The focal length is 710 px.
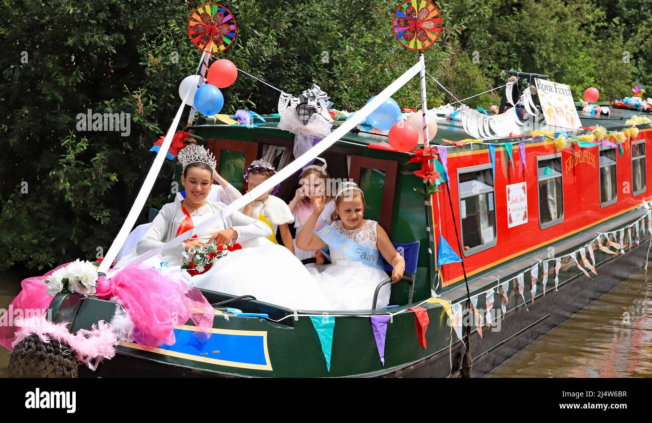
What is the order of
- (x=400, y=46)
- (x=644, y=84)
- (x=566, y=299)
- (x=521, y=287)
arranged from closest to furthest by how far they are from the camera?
(x=521, y=287)
(x=566, y=299)
(x=400, y=46)
(x=644, y=84)

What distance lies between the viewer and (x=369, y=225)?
5273mm

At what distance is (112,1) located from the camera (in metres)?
8.07

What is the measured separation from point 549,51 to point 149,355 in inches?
586

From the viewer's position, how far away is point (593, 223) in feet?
29.2

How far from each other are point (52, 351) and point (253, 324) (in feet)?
3.67

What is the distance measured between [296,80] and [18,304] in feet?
19.8

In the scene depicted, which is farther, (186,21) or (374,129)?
(186,21)

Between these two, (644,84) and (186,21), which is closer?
(186,21)

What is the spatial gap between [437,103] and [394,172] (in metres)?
7.84

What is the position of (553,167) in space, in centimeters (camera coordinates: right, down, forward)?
(247, -48, 768)

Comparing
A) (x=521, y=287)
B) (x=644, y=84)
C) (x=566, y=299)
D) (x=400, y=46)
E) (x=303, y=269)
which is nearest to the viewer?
(x=303, y=269)

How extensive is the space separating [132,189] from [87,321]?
5.11 m

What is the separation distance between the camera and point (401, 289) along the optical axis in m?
5.22

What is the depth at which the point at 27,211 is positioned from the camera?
344 inches

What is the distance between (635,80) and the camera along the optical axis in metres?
19.2

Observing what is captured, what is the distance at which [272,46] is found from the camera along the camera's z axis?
8984mm

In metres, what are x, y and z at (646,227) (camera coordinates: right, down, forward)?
(4.96, 0.24, 10.96)

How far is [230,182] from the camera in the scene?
6.42 meters

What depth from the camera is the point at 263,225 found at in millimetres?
5230

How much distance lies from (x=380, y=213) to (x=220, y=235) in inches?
47.8

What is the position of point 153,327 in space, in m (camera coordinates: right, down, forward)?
(-0.97, 0.65, 3.99)

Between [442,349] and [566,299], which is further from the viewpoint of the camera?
[566,299]
